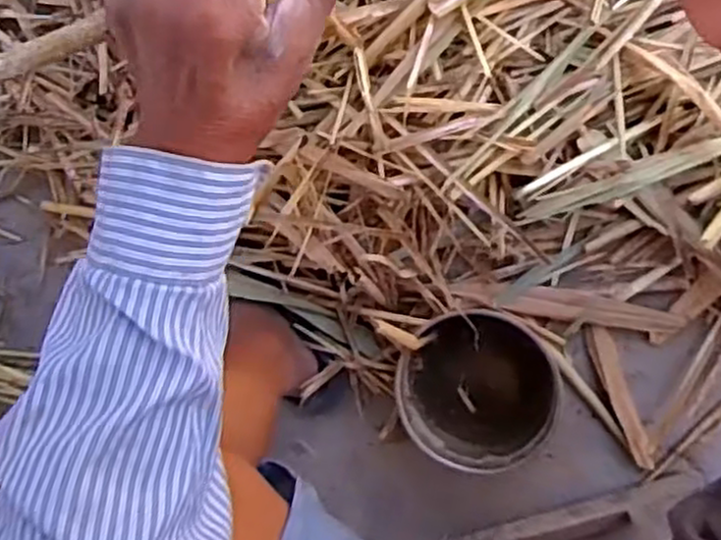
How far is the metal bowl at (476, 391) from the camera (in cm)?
77.6
